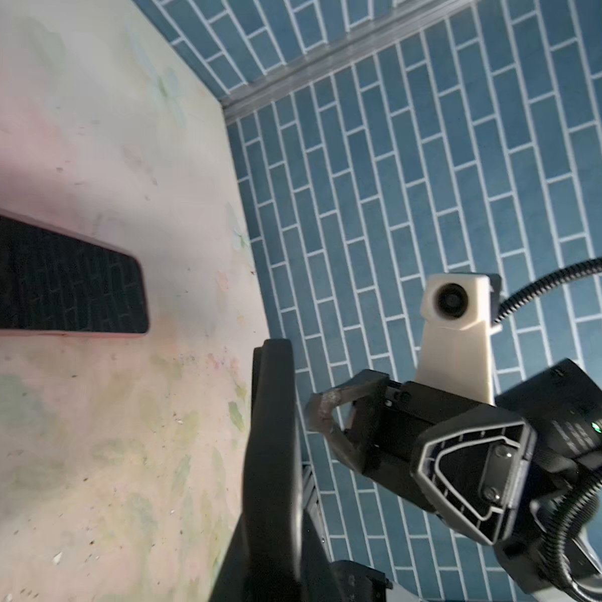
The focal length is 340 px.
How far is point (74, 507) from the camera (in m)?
0.231
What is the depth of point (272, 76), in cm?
65.3
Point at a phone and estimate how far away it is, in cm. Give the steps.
Position in the image: (35, 281)
Opposite edges: (47, 333), (50, 226)
Size in pixels = √((50 - 47)² + (333 - 226)²) = 107 px
Physical size ≈ 7.3 cm
Depth = focal length × physical size / size in pixels = 340 × 7.3 / 107 = 23.2 cm
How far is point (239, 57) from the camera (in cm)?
59.7
